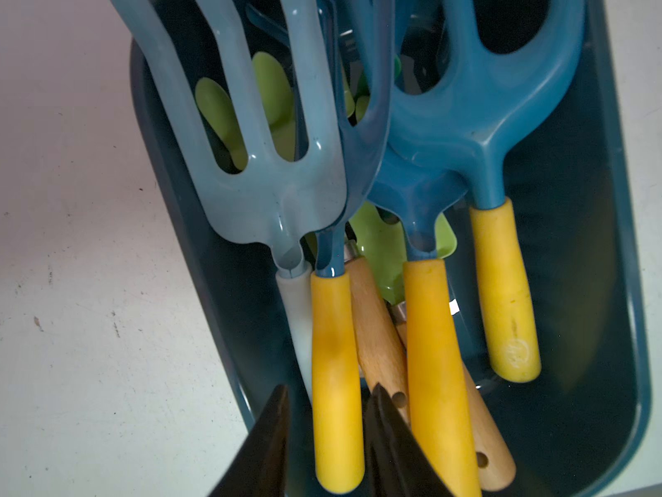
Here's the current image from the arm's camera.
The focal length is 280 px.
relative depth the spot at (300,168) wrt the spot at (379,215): -1.4 inches
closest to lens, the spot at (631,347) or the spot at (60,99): The spot at (631,347)
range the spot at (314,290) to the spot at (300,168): 1.8 inches
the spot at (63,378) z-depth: 7.6 inches
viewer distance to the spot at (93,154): 6.5 inches
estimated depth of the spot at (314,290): 4.5 inches
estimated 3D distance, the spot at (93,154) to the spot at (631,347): 11.2 inches
